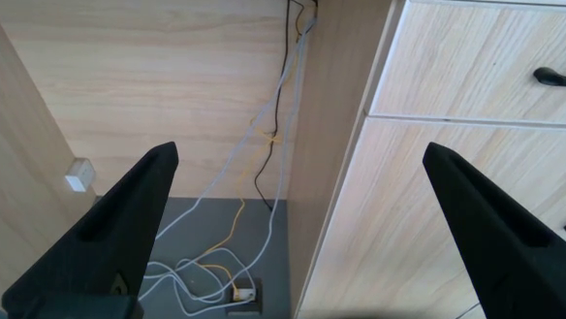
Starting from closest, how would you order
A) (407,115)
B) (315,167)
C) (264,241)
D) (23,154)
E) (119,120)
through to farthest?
(407,115) < (315,167) < (23,154) < (119,120) < (264,241)

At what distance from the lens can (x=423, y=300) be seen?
0.724m

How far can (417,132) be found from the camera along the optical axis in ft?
1.163

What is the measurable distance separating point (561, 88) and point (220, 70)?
77.0 centimetres

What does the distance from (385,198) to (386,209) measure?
0.097 ft

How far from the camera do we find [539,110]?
322 millimetres

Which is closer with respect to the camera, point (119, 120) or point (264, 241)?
point (119, 120)

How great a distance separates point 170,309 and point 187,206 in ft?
1.250

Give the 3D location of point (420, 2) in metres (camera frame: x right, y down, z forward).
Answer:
(0.111, -0.127, 0.270)

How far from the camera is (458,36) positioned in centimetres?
27.1

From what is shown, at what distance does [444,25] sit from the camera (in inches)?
10.60

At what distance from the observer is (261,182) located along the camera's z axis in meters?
1.242

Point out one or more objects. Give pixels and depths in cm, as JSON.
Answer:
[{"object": "cabinet", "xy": [406, 207], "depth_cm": 45.4}]

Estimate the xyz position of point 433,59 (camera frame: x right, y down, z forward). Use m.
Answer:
(0.134, -0.088, 0.294)

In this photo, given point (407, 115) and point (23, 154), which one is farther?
point (23, 154)

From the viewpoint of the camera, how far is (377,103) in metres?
0.325

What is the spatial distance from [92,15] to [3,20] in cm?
22.5

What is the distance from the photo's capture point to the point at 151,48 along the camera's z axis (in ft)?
2.880
